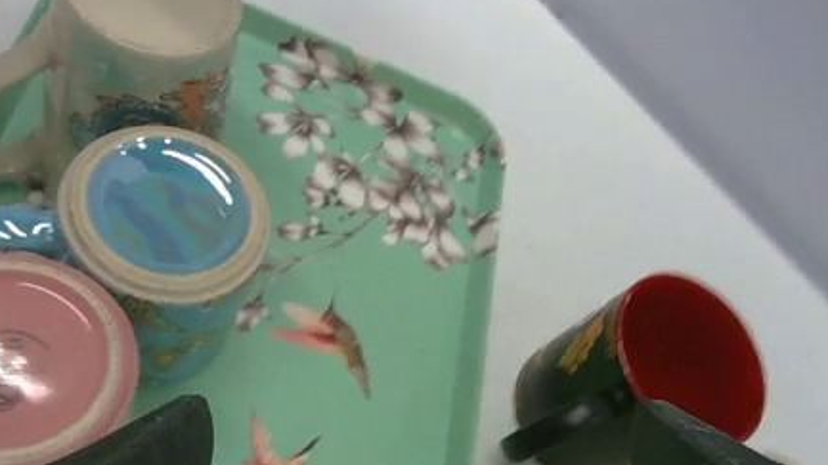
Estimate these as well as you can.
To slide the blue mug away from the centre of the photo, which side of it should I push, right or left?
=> Right.
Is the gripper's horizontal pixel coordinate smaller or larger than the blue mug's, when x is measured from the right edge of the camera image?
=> Smaller.
